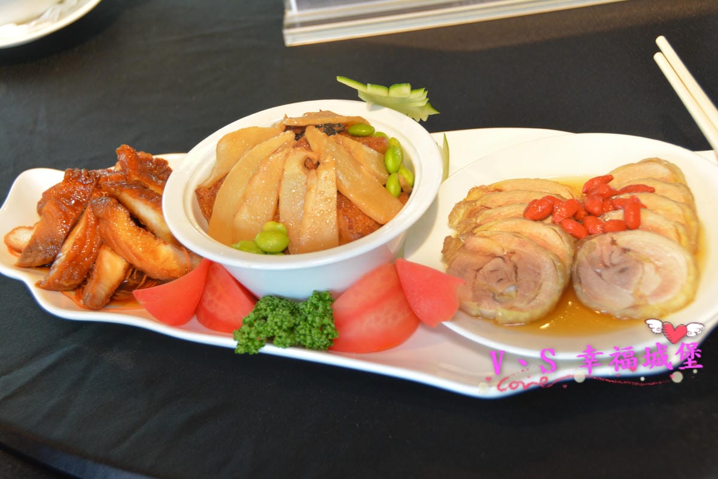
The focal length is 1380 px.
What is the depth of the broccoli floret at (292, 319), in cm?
73.1
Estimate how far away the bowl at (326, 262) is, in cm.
78.3
